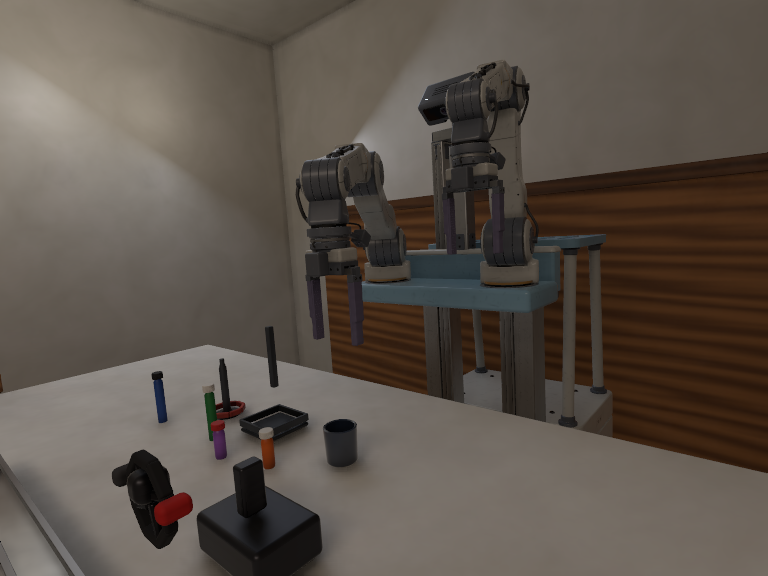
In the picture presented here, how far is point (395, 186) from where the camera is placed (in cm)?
287.1

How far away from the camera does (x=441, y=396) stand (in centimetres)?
140.2

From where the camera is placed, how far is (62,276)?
2.497 m

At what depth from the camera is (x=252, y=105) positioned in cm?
336.7

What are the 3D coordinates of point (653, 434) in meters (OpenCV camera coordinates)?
(1.111, 0.604, 1.838)

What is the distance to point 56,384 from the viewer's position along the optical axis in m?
1.279

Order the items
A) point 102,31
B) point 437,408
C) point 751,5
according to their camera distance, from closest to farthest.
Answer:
point 437,408, point 751,5, point 102,31

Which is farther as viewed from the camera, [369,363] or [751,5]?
[369,363]

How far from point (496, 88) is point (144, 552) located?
900 millimetres

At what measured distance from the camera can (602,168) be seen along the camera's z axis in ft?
6.787

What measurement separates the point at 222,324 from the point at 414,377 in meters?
1.504

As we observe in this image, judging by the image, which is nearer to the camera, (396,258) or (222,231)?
(396,258)

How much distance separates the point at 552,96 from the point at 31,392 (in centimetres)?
236.1

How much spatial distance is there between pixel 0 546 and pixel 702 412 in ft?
6.774

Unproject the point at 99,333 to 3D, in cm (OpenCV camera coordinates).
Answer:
(-168.7, 27.0, 264.4)

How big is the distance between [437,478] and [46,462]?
700 millimetres

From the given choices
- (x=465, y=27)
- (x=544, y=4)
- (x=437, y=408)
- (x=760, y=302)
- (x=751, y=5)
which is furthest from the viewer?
(x=465, y=27)

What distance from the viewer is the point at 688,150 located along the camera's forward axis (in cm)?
184.9

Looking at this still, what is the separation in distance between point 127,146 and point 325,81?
1.368 m

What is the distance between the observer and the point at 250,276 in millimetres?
3400

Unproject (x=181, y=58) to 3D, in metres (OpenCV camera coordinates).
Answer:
(-1.342, -1.521, 2.956)

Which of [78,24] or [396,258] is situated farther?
[78,24]

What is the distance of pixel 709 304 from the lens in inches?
65.25
